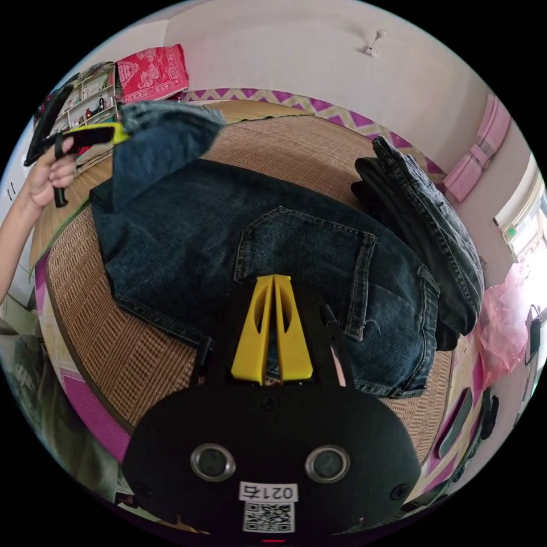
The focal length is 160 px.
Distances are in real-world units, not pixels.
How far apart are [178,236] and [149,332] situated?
5.65 inches

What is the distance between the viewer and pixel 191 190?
25.9cm

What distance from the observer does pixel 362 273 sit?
0.670 feet

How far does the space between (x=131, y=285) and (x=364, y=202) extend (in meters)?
0.49

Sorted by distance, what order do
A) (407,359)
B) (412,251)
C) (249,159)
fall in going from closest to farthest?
(407,359) < (412,251) < (249,159)

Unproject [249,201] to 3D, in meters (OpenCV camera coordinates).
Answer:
(-0.048, -0.133, 0.263)

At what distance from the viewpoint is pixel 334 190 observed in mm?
375

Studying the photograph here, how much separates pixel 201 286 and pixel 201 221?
0.11 metres

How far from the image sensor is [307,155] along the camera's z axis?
46.7cm

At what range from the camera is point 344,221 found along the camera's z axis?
9.91 inches

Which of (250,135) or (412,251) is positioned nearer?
(412,251)

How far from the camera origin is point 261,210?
256 mm

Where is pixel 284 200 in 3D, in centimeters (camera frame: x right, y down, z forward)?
(1.5, -13.9, 26.9)

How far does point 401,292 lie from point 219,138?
0.72 meters

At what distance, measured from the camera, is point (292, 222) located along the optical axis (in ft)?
0.80

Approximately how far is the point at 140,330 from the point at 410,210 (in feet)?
1.59

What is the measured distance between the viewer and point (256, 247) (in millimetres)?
217

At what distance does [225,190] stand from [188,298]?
213 millimetres

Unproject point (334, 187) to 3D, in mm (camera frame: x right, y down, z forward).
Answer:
(161, -249, 385)

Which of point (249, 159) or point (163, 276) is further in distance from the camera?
point (249, 159)

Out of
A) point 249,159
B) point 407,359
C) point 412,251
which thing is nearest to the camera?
point 407,359

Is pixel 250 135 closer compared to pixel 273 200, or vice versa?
pixel 273 200

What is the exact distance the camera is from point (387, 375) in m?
0.15
